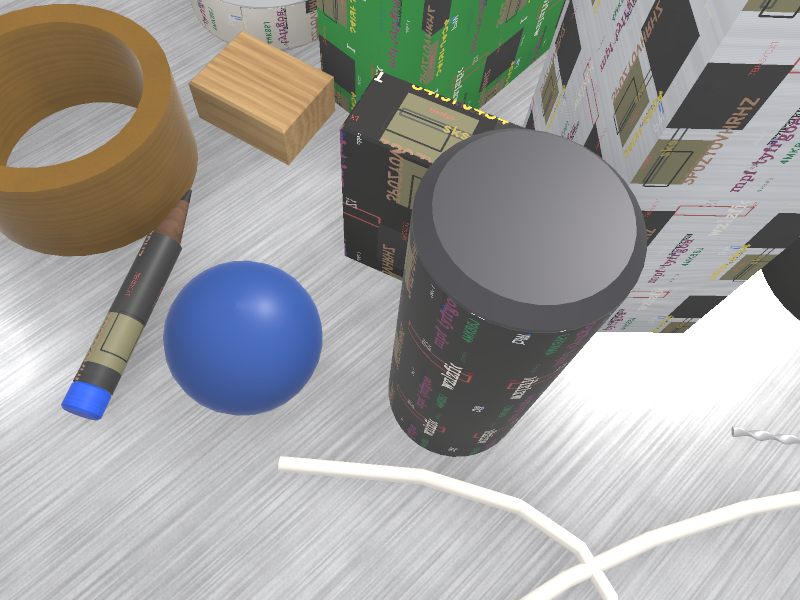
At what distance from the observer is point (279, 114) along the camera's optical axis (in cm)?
28.5

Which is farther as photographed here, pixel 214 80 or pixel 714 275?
pixel 214 80

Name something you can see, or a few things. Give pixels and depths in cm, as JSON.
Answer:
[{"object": "block", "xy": [264, 97], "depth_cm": 28.8}]

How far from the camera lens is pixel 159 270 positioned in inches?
10.32

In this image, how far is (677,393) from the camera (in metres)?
0.266

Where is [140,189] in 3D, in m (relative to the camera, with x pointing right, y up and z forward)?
(-0.106, 0.045, 0.260)

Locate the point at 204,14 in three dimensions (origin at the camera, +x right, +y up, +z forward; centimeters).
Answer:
(-9.9, 14.5, 32.2)

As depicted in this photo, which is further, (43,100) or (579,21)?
(43,100)

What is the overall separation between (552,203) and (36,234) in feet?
0.717

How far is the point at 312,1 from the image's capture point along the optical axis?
312 millimetres

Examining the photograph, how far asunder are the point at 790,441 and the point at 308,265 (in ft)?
0.696

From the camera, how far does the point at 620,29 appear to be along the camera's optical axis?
183 millimetres

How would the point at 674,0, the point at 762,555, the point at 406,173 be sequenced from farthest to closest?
the point at 762,555
the point at 406,173
the point at 674,0

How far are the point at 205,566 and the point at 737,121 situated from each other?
217mm

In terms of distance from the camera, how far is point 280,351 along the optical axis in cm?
21.2

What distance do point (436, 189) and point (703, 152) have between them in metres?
0.076

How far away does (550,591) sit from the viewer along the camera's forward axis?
8.85 inches

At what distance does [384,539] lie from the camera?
23.4 cm
